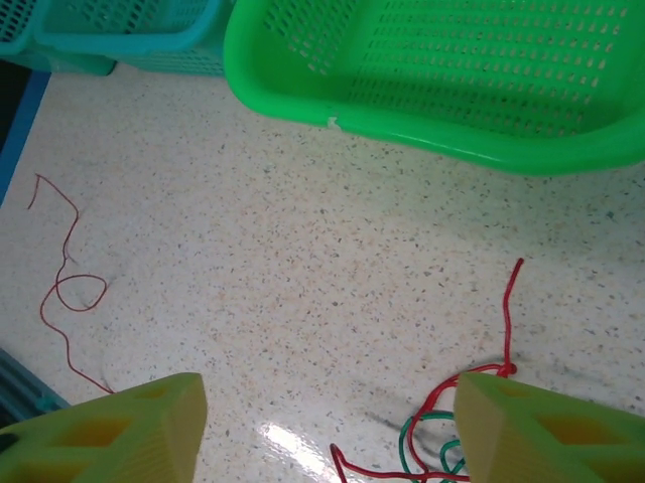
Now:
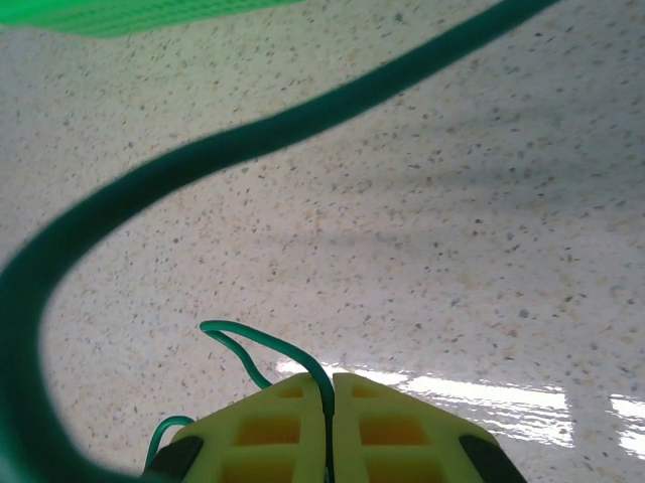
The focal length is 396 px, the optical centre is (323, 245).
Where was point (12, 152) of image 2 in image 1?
[202, 172]
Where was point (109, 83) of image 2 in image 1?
[322, 157]
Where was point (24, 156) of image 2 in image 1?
[212, 180]
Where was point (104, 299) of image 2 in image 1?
[238, 324]
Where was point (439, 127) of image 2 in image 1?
[622, 309]
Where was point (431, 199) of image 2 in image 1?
[597, 363]
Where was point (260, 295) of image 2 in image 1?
[402, 380]
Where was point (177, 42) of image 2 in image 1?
[400, 153]
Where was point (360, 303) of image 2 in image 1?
hidden
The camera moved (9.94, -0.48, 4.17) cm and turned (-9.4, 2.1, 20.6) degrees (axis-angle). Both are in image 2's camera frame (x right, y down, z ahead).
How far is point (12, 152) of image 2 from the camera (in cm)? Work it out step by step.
Same point in image 1: (202, 172)
Lens distortion: small
Corrected for the turn = (202, 172) rotated by (9.4, -2.1, -20.6) degrees = (151, 155)
Parallax in x = 151 - 12 = 139 px
Pixels from centre = 151 - 323 = -172 px
Depth = (focal length * move right - pixels from centre * move ahead) / parallax = (396 * 9.94 - (-172) * 4.17) / 139 = (3936.24 - (-717.24)) / 139 = 4653.48 / 139 = 33.5 cm
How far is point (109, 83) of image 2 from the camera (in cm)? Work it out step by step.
Same point in image 1: (322, 157)
Lens distortion: small
Corrected for the turn = (322, 157) rotated by (9.4, -2.1, -20.6) degrees = (263, 96)
Parallax in x = 263 - 109 = 154 px
Pixels from centre = 263 - 323 = -60 px
Depth = (focal length * move right - pixels from centre * move ahead) / parallax = (396 * 9.94 - (-60) * 4.17) / 154 = (3936.24 - (-250.2)) / 154 = 4186.44 / 154 = 27.2 cm
